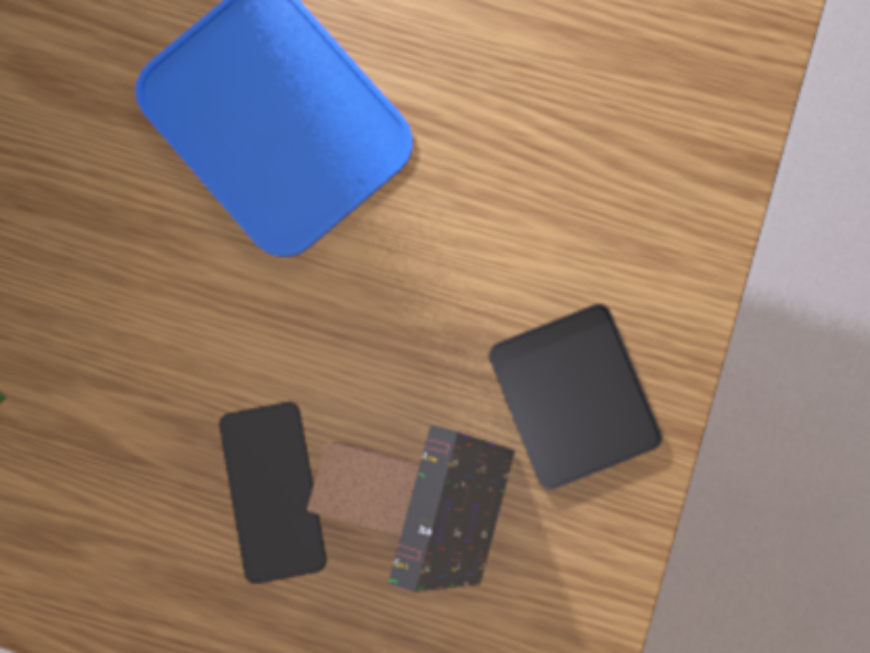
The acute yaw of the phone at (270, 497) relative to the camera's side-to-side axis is 79°.
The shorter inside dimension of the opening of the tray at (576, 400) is 108 millimetres.
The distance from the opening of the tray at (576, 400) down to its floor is 13 millimetres.
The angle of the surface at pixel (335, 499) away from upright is 90°.
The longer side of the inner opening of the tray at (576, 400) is 129 millimetres.
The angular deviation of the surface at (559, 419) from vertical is 90°.
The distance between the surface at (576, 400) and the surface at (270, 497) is 276 millimetres.
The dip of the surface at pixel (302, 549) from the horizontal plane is 0°.
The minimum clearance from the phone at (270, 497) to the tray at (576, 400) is 171 millimetres.
